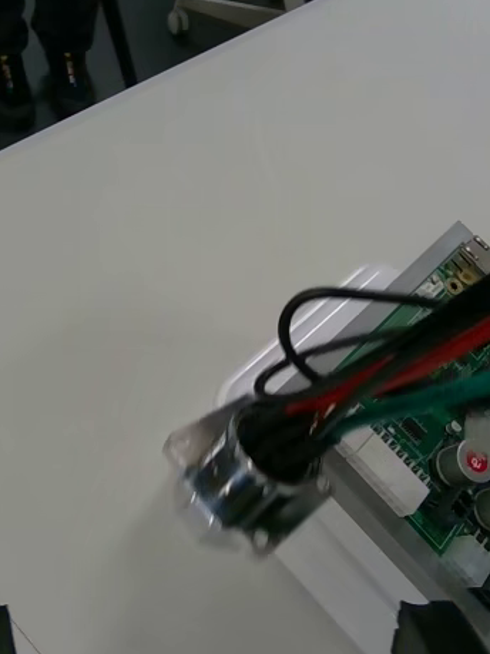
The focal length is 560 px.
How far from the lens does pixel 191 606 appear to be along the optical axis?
312mm

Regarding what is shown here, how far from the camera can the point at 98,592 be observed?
30.2 centimetres

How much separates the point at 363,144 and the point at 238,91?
12.1 centimetres

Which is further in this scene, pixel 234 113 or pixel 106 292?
pixel 234 113

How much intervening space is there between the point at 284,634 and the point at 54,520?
0.151 metres

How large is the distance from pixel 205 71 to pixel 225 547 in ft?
1.306

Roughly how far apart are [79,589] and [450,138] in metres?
0.505

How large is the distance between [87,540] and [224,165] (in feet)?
1.000

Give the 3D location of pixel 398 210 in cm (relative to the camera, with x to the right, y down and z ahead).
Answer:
(13.1, -9.9, 49.4)

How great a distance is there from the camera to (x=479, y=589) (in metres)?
0.204

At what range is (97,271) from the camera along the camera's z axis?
391 millimetres

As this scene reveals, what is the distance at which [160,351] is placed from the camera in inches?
14.88

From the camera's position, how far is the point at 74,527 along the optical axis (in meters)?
0.313

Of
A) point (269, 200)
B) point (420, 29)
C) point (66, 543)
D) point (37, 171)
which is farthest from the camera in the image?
point (420, 29)

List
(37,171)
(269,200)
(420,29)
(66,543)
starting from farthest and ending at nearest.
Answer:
(420,29) → (269,200) → (37,171) → (66,543)

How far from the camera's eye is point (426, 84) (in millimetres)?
580

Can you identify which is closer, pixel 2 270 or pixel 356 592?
pixel 356 592

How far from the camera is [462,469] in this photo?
218 mm

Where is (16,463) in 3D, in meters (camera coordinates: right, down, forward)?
(-0.136, 0.081, 0.320)

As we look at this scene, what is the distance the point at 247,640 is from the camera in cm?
31.2

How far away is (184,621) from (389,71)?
0.526m

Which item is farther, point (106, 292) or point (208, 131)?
point (208, 131)

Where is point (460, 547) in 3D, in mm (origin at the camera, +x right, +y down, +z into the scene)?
(82, 84, 209)
